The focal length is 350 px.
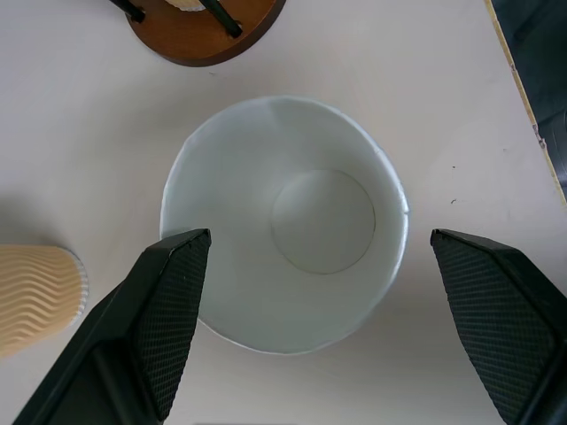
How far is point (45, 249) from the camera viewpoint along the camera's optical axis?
208 mm

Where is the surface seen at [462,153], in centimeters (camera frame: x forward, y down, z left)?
(17.0, -3.0, -8.7)

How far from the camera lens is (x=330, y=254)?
0.601ft

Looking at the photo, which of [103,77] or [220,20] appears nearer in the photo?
[220,20]

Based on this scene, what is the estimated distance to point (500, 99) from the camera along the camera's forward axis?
164 mm

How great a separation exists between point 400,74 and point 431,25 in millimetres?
28

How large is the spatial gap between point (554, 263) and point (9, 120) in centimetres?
35.3

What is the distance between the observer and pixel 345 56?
0.606 ft

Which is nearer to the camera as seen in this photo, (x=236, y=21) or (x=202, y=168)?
(x=202, y=168)

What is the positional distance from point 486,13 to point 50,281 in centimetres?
27.2

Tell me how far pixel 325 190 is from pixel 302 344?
3.87 inches

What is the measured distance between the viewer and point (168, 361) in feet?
0.233

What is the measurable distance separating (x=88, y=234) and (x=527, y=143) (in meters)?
0.264

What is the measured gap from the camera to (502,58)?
0.163m

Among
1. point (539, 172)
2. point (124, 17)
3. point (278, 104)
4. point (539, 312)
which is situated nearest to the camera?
point (539, 312)

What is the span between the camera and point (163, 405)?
6.9cm

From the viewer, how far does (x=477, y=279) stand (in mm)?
79

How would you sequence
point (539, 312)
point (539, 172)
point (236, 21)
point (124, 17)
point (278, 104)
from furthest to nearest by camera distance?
point (124, 17)
point (236, 21)
point (539, 172)
point (278, 104)
point (539, 312)

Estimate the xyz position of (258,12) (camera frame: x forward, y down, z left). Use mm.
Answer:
(187, -110, 14)

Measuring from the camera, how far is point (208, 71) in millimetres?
207

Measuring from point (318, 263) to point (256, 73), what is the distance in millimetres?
113

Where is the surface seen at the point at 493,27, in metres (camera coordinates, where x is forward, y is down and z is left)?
(0.164, -0.090, -0.100)

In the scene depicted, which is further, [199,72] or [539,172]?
[199,72]
